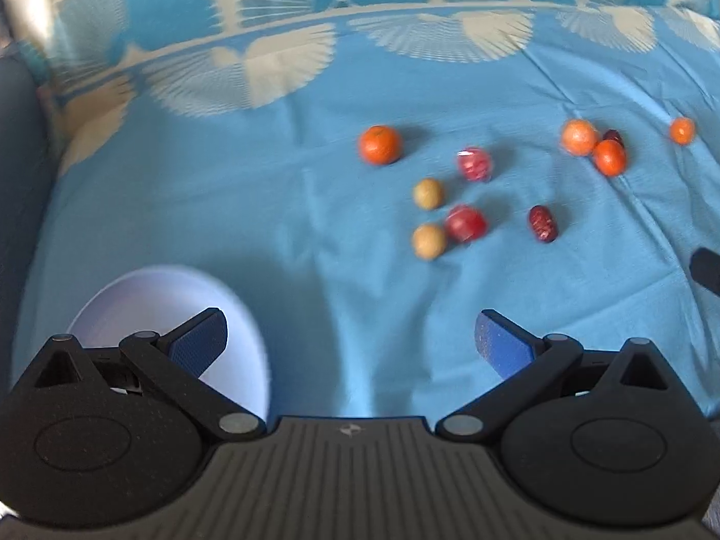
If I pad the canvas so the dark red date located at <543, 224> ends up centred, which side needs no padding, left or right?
left
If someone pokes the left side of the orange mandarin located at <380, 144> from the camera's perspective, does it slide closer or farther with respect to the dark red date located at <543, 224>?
closer
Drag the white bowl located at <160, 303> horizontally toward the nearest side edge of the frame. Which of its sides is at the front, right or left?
left
